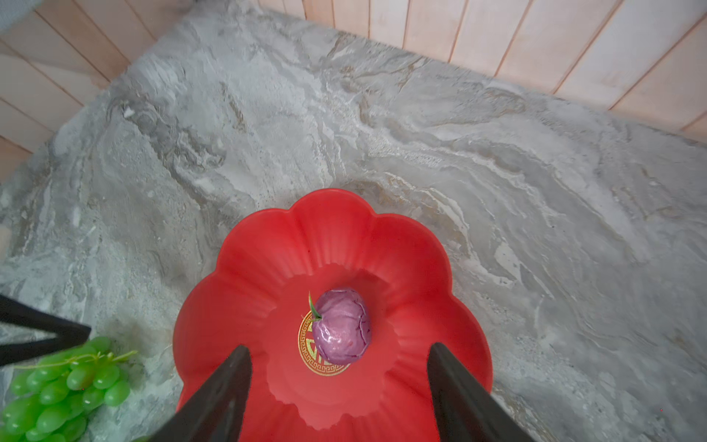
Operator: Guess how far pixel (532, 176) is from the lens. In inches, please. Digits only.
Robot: 10.8
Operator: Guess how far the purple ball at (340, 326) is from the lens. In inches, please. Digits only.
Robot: 7.7
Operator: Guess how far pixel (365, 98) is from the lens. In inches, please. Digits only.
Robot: 13.9
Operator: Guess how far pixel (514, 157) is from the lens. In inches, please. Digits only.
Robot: 11.3
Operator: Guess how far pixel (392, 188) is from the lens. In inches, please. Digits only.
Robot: 11.6
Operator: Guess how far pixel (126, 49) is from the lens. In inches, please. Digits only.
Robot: 20.1
